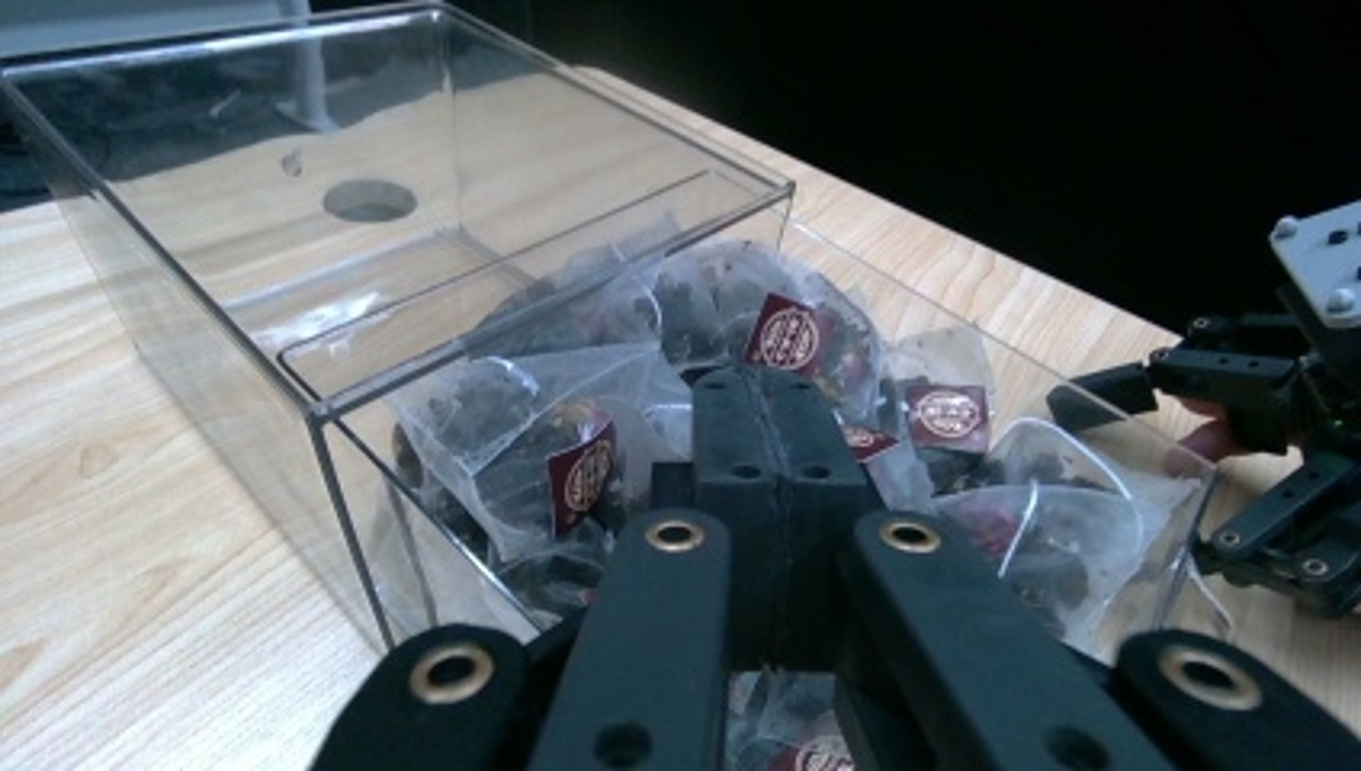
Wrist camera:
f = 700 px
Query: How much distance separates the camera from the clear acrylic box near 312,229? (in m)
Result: 0.303 metres
